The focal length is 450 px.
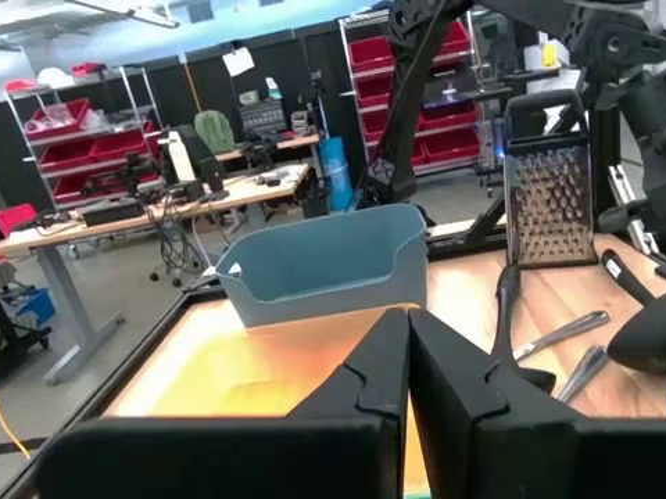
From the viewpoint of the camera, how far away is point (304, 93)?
4.767 m

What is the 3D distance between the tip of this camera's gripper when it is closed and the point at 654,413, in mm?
376

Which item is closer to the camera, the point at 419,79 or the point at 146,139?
the point at 419,79

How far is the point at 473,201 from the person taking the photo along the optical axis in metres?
3.577

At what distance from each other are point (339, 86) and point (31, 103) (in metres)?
3.122

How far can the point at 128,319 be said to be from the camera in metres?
3.292

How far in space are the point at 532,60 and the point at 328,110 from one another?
203.5 centimetres

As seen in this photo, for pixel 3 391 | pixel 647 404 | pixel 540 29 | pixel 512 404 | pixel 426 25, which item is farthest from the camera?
pixel 3 391

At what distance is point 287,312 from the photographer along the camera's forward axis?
1.817 ft

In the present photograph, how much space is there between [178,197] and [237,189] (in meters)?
0.319

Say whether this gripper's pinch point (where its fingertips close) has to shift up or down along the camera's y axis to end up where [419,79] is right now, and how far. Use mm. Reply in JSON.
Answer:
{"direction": "up", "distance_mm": 253}

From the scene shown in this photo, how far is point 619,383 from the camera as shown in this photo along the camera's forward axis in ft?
1.311

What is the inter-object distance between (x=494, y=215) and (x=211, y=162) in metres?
2.549

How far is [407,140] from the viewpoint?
67.3cm

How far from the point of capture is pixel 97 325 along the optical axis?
329.3cm

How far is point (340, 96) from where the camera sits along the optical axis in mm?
4699

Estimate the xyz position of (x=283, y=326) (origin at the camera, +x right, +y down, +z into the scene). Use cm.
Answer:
(-5.6, 8.9, 52.7)

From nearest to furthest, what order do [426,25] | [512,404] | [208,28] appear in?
[512,404]
[426,25]
[208,28]

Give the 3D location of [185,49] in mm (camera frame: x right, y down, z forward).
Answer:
(-1497, -2043, 4696)

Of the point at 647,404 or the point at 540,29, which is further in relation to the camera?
the point at 540,29

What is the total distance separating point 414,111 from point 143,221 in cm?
199.6

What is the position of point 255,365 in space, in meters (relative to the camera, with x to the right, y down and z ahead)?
(-0.091, 0.138, 0.542)

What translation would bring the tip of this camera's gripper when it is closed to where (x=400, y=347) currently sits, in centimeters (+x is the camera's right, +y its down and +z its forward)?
(-0.6, -0.2, -2.6)

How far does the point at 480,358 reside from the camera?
7.5 cm

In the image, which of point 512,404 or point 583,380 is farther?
point 583,380

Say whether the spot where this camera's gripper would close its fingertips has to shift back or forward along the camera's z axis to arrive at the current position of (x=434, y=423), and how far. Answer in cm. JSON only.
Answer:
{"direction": "back", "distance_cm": 3.1}

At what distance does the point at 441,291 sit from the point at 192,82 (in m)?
4.694
